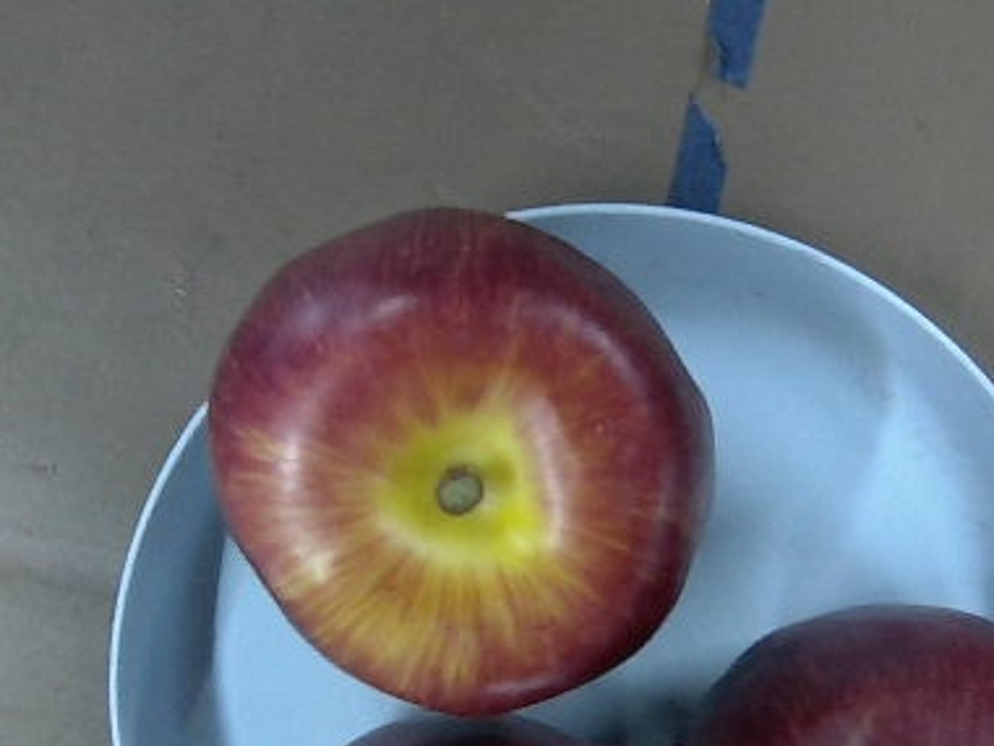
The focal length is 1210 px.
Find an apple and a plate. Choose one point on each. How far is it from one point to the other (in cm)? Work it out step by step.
Apple: at (460, 429), depth ≈ 16.4 cm
Plate: at (883, 476), depth ≈ 22.8 cm
Difference in the image plane ≈ 7.6 cm
Depth difference = 22.8 - 16.4 = 6.4 cm
Total distance = sqrt(difference in the image plane^2 + depth difference^2) = sqrt(7.6^2 + 6.4^2) = 9.9 cm
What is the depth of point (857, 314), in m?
0.213
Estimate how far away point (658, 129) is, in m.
0.225
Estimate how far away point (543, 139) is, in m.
0.226
